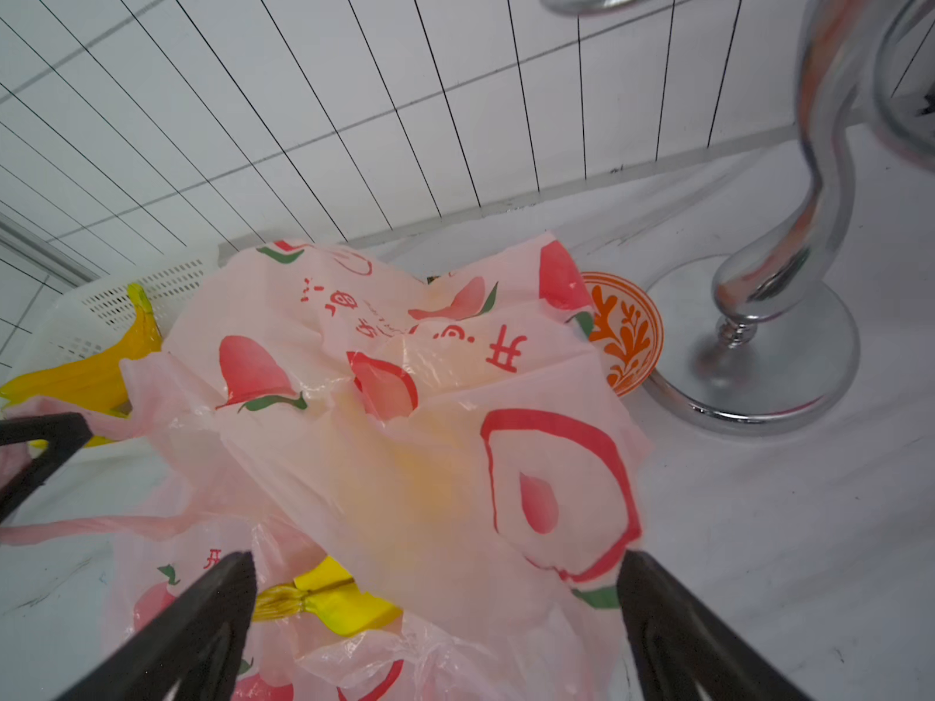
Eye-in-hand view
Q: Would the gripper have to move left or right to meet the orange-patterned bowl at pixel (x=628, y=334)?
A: Hmm, right.
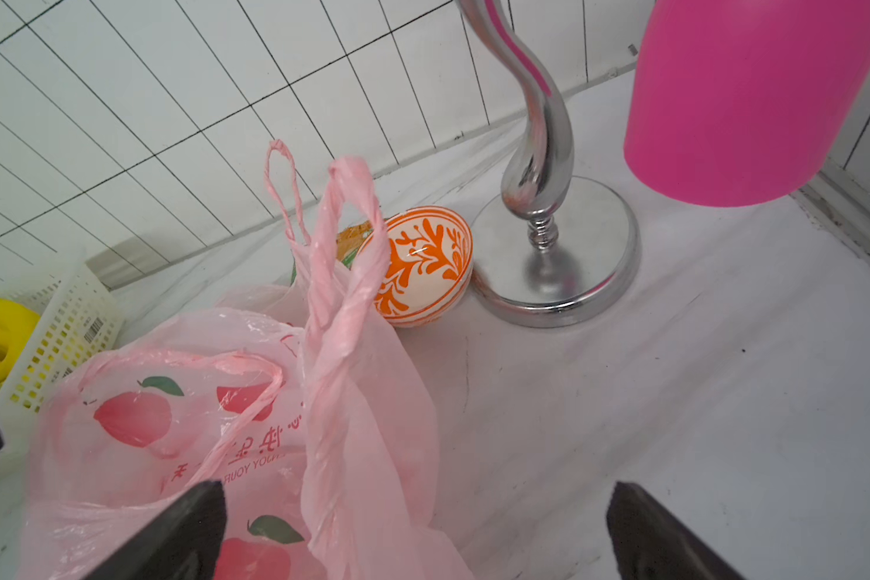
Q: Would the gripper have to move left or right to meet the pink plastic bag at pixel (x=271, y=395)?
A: Hmm, left.
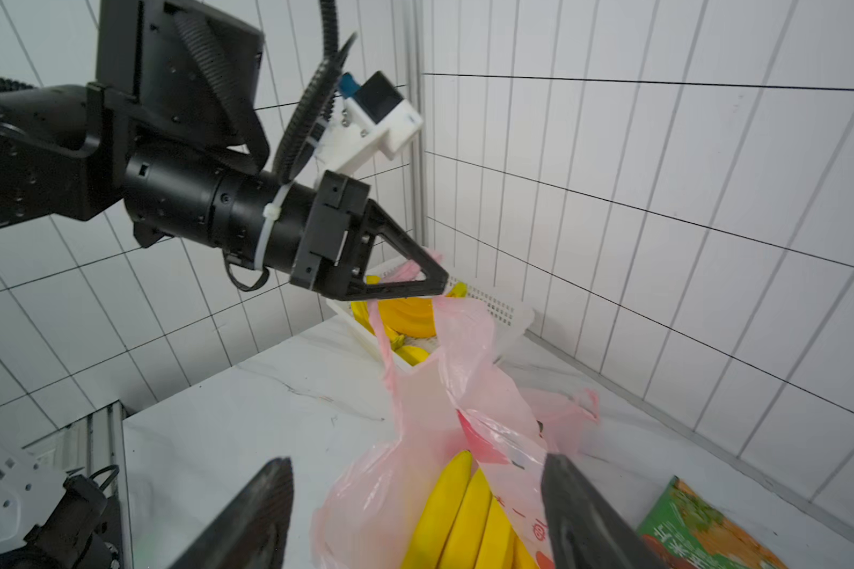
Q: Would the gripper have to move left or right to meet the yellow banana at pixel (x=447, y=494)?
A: Hmm, right.
